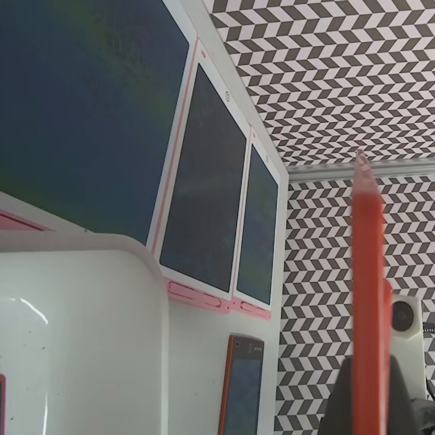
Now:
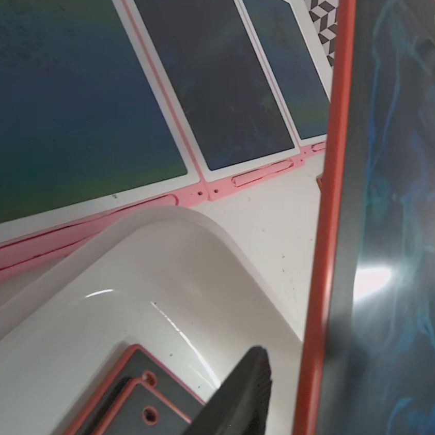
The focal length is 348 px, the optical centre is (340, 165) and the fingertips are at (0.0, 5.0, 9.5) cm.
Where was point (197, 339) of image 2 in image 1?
[51, 420]
